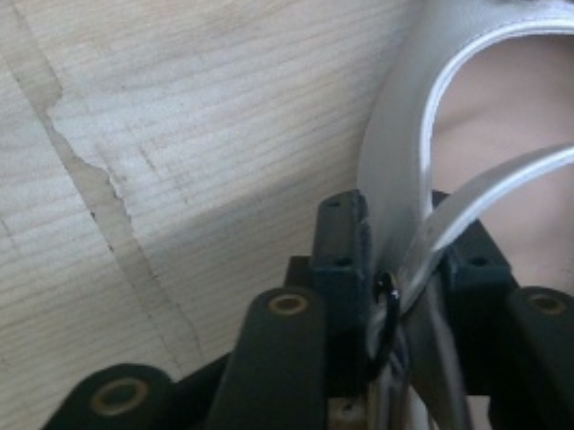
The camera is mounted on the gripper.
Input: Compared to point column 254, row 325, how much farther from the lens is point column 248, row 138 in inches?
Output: 2.7 inches.
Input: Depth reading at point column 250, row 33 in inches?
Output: 5.6 inches.
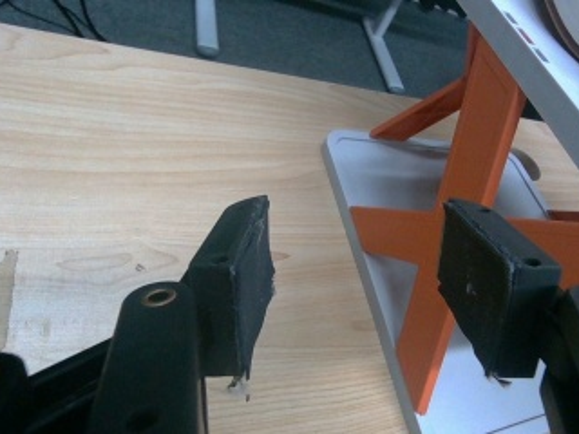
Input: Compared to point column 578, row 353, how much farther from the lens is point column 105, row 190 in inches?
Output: 7.7 inches.
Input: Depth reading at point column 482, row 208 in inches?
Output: 3.8 inches.
